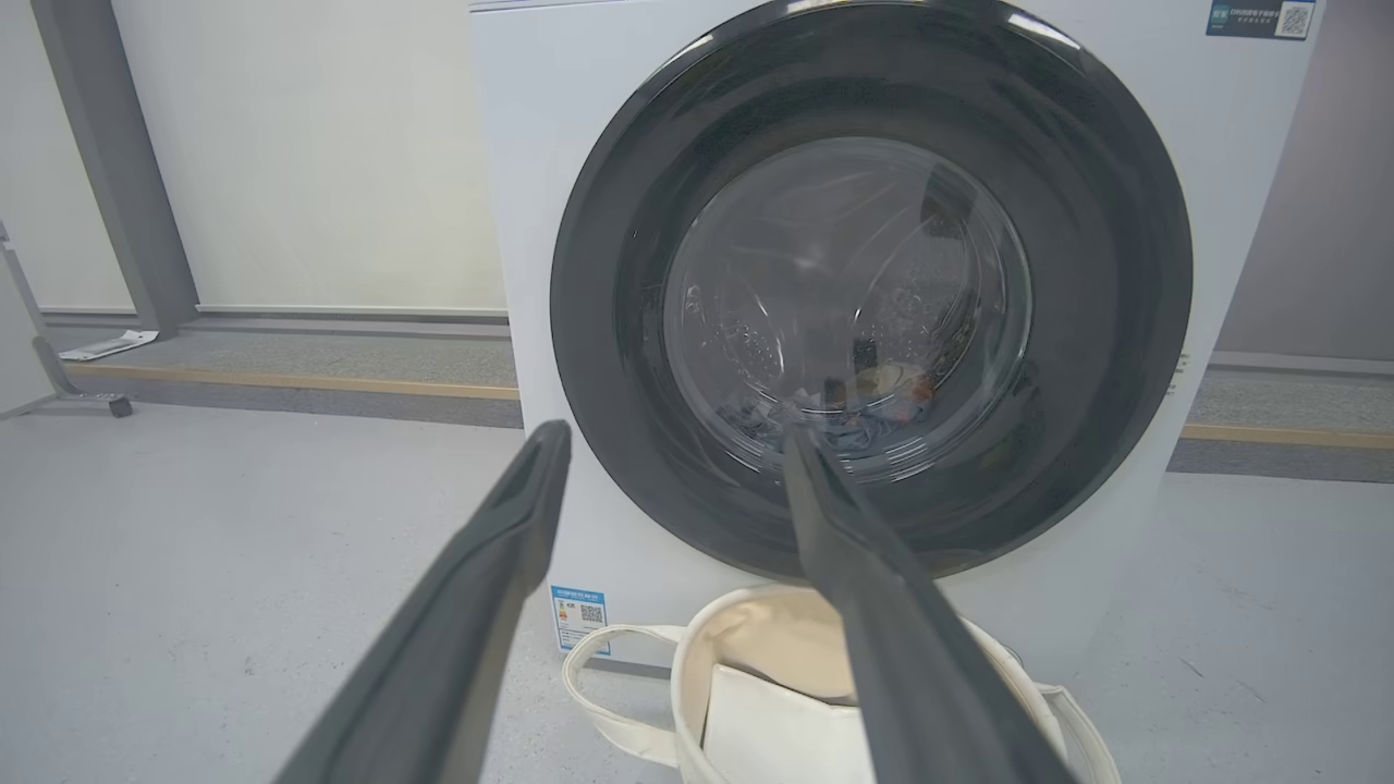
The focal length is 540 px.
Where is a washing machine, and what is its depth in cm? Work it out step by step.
Pixel: (878, 216)
Edges: (513, 339), (1214, 339)
Size in the image = 1214 - 513 = 701 px
True size ≈ 59.1 cm
Depth = focal length * true size / size in the image = 540 * 59.1 / 701 = 45.5 cm
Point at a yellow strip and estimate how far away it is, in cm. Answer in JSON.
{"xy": [157, 374], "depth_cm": 154.0}
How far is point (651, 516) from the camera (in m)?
0.527
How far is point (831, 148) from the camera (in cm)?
40.2
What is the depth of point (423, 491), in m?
1.131
